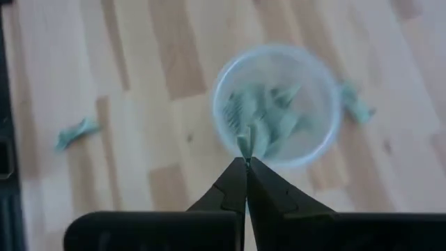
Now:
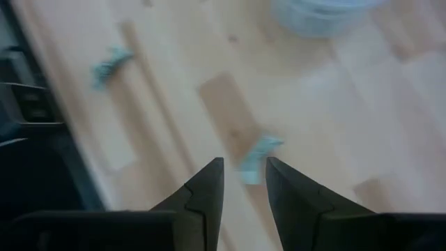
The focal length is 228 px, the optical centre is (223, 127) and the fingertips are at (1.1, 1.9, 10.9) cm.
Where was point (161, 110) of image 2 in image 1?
[111, 183]
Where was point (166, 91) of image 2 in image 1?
[120, 167]
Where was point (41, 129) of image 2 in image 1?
out of view
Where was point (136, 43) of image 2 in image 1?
[106, 116]
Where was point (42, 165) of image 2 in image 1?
out of view
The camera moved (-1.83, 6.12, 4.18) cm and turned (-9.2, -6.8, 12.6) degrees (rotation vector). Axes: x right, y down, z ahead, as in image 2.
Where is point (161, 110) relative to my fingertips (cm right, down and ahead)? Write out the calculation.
Match in image 1: (111, 183)
Lens distortion: small
Without the rotation = (111, 183) rotated by (9.2, 6.8, -12.6) degrees = (155, 162)
Disparity in y = 162 - 110 = 52 px
Pixels from centre = 162 - 127 = 35 px
Depth = (focal length * move down - pixels from centre * move ahead) / disparity = (228 * 6.12 - 35 * 4.18) / 52 = (1395.36 - 146.3) / 52 = 1249.06 / 52 = 24.0 cm
Right of the camera = (x - centre x) * depth / focal length = (161 - 223) * 24.0 / 228 = -6.5 cm
Down from the camera = (y - centre y) * depth / focal length = (110 - 127) * 24.0 / 228 = -1.8 cm
From the fingertips = (right, down, depth) - fingertips = (-6.5, -1.8, 24.0) - (1.1, 1.9, 10.9) = (-7.6, -3.7, 13.1) cm
Between the fingers? no
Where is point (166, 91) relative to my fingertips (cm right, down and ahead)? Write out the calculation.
Match in image 1: (120, 167)
Lens distortion: small
Without the rotation = (120, 167) rotated by (9.2, 6.8, -12.6) degrees = (159, 147)
Disparity in y = 147 - 91 = 56 px
Pixels from centre = 147 - 127 = 20 px
Depth = (focal length * move down - pixels from centre * move ahead) / disparity = (228 * 6.12 - 20 * 4.18) / 56 = (1395.36 - 83.6) / 56 = 1311.76 / 56 = 23.4 cm
Right of the camera = (x - centre x) * depth / focal length = (166 - 223) * 23.4 / 228 = -5.8 cm
Down from the camera = (y - centre y) * depth / focal length = (91 - 127) * 23.4 / 228 = -3.7 cm
From the fingertips = (right, down, depth) - fingertips = (-5.8, -3.7, 23.4) - (1.1, 1.9, 10.9) = (-6.9, -5.6, 12.5) cm
Between the fingers? no
